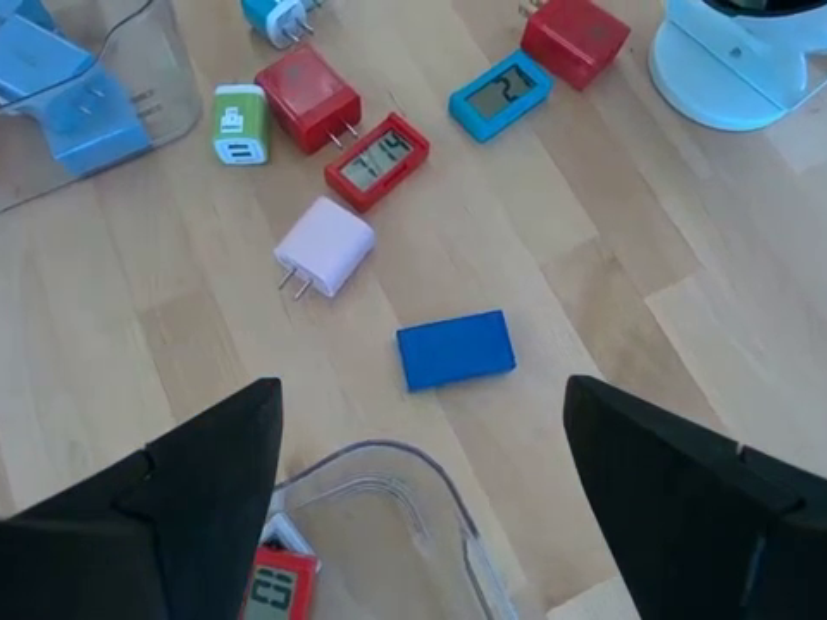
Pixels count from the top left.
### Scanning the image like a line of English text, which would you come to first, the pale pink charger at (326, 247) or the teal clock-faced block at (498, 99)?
The pale pink charger.

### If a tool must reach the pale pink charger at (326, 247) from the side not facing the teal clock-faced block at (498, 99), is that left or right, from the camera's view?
Left.

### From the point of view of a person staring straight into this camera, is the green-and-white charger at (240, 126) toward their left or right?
Right.

